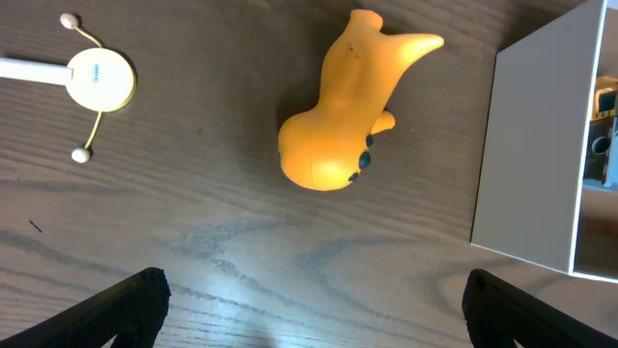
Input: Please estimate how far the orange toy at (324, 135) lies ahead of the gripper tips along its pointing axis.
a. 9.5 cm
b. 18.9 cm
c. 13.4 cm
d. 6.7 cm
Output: c. 13.4 cm
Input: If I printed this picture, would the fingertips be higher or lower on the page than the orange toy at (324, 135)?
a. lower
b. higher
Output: a. lower
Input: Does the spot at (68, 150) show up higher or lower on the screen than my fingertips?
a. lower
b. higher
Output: b. higher
